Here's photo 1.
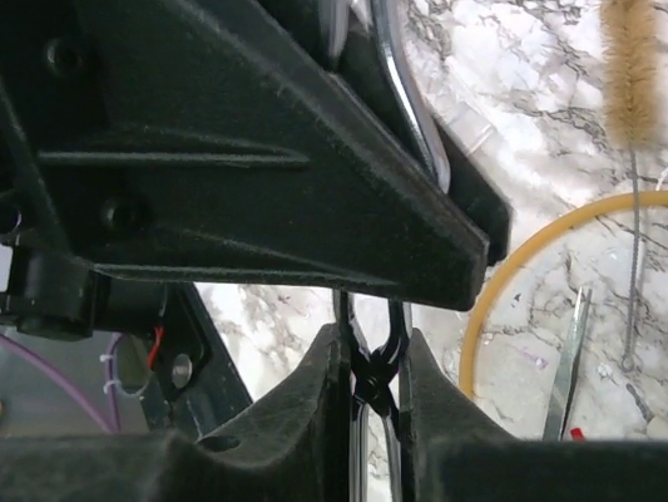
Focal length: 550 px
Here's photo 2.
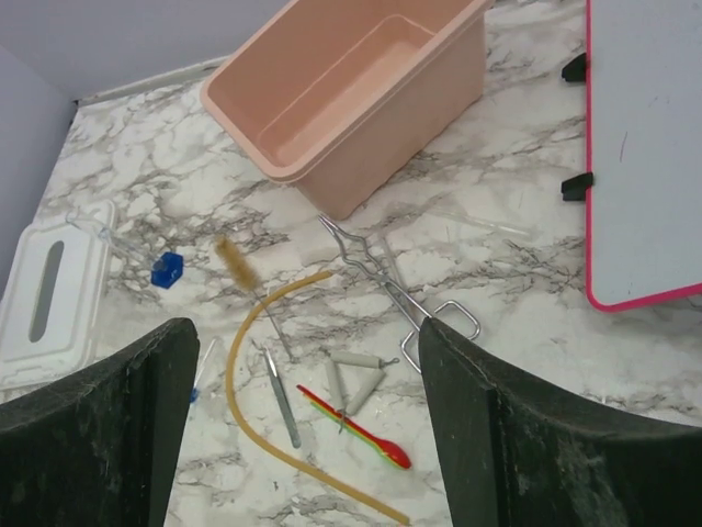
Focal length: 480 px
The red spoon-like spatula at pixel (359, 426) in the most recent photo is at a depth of 48 cm.
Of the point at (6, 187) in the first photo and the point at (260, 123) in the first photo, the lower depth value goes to the point at (260, 123) in the first photo.
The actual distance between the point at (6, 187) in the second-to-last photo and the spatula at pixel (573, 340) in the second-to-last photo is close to 25 cm.
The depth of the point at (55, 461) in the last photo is 7 cm.
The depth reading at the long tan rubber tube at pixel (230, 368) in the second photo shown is 56 cm.
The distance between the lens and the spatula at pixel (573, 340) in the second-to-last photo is 27 cm.
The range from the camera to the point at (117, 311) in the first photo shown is 51 cm.
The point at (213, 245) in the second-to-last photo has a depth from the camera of 11 cm.
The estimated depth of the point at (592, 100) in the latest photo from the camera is 50 cm.
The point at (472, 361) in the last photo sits 10 cm from the camera.
